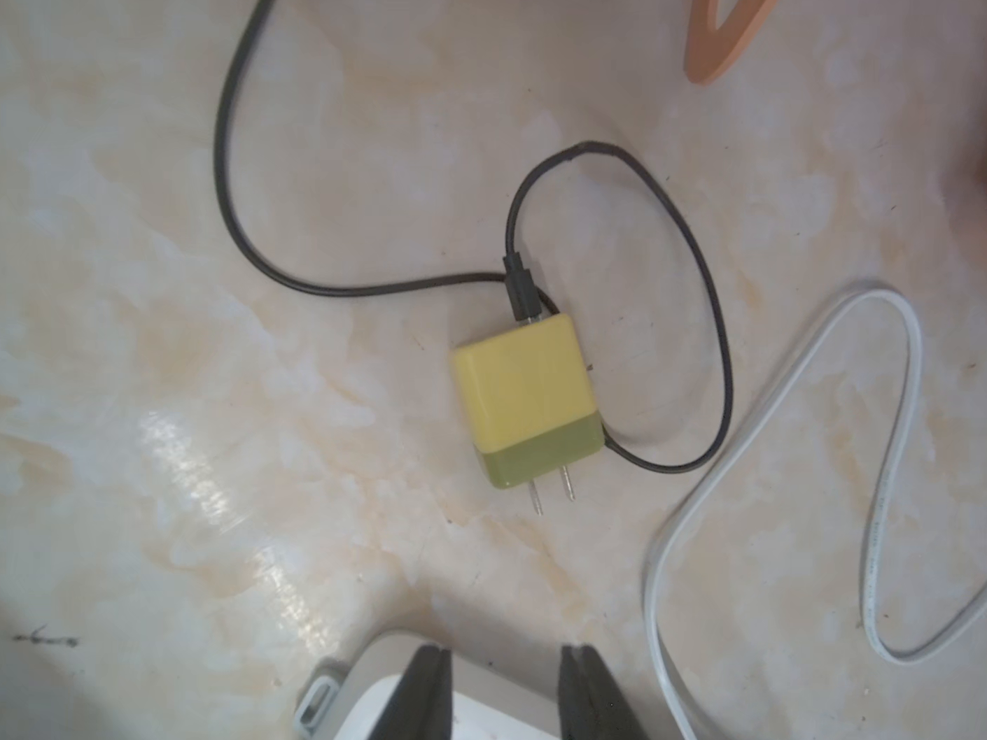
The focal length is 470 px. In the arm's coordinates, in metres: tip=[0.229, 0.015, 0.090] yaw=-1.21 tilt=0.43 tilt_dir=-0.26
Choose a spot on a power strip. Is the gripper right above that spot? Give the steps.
Power strip: pixel (507, 724)
Spot straight below the gripper: (429, 503)
Offset right in the picture ~ 0.026 m
Offset up in the picture ~ -0.080 m
Picture right, in the arm's axes = (cos(yaw), sin(yaw)) = (cos(-1.21), sin(-1.21)) = (0.353, -0.936)
Picture up, in the arm's axes = (-sin(yaw), cos(yaw)) = (0.936, 0.353)
Move = offset right * picture right + offset up * picture up = 0.026 * (0.353, -0.936) + (-0.080) * (0.936, 0.353) = (-0.066, -0.053) m
New position = tip + move = (0.229, 0.015) + (-0.066, -0.053) = (0.163, -0.038) m
Distance to move = sqrt((-0.066)**2 + (-0.053)**2) = 0.085 m
Lined up (within 0.02 m)? 0.085 >= 0.02, so no
